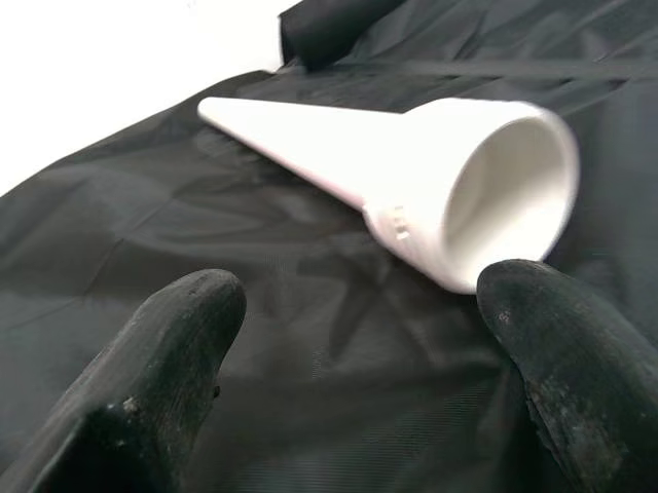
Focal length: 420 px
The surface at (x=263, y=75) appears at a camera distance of 45.3 cm.
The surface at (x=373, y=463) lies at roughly 10.4 cm from the camera.
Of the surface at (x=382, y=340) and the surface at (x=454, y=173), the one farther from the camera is the surface at (x=382, y=340).
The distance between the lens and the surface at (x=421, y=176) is 10.7 cm.
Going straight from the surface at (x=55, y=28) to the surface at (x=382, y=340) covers 43.1 cm.
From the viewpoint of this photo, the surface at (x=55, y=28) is 38.0 cm away.
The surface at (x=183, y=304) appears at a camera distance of 7.8 cm.
